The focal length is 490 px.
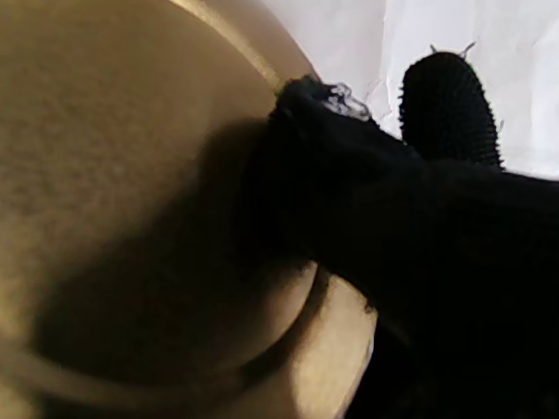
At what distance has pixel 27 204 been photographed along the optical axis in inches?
2.80

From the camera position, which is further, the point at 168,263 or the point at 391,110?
the point at 391,110

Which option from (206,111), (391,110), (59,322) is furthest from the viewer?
(391,110)

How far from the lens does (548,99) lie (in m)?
0.270

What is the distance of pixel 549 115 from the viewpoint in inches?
10.59

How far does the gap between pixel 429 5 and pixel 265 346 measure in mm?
278

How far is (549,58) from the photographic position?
0.273m

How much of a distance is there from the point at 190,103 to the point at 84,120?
0.062 feet

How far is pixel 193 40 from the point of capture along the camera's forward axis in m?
0.094

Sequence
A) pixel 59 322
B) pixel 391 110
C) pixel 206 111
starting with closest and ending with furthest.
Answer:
pixel 59 322, pixel 206 111, pixel 391 110

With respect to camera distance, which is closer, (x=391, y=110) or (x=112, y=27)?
(x=112, y=27)

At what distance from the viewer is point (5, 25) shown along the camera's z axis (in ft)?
0.245

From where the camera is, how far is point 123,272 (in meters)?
0.077

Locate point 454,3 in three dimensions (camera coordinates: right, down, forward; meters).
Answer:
(0.111, -0.131, 0.293)

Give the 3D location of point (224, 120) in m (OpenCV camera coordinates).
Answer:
(-0.010, -0.017, 0.094)

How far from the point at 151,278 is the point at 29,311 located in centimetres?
1.7

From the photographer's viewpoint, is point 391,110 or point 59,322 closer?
point 59,322

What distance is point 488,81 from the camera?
28.1 centimetres

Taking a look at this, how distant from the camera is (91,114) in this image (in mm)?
79

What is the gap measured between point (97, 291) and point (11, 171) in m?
0.020

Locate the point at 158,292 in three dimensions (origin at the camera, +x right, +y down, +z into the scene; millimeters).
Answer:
(-18, 13, 79)
